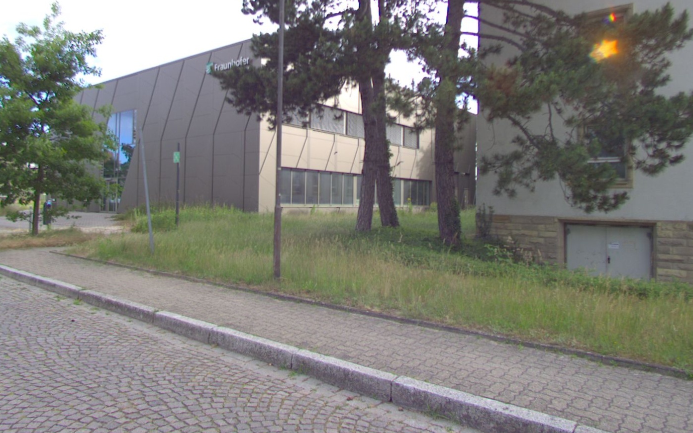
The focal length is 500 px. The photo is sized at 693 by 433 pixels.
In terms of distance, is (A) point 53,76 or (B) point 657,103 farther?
(A) point 53,76

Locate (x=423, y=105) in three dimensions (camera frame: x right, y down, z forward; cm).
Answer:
(146, -210, 967)

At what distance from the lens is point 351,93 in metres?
11.8

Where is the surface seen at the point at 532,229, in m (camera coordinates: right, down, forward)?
(6.42, 0.42, 18.22)

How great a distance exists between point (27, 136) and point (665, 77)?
1758 cm

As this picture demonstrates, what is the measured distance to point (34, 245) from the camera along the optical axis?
13.0 meters

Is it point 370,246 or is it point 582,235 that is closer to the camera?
point 370,246

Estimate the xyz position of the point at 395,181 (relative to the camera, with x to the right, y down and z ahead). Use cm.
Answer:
(174, -126, 1847)

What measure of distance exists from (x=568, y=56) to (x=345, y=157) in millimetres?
22281

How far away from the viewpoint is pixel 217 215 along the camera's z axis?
2364cm

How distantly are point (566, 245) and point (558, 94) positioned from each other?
32.1ft

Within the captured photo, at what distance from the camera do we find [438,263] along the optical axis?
8248 mm

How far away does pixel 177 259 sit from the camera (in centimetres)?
976

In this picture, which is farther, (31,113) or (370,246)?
(31,113)

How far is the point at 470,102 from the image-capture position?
415 inches

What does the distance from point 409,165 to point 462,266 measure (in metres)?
30.5

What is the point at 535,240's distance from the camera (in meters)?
18.1

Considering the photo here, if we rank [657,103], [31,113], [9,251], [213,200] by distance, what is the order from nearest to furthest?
[657,103]
[9,251]
[31,113]
[213,200]

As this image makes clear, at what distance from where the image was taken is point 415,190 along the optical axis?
57.2 meters

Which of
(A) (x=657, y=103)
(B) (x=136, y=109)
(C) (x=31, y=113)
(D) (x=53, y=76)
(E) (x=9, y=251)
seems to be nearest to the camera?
(A) (x=657, y=103)

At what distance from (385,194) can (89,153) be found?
33.1ft

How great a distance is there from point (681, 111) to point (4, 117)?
658 inches

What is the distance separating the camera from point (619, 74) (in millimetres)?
11572
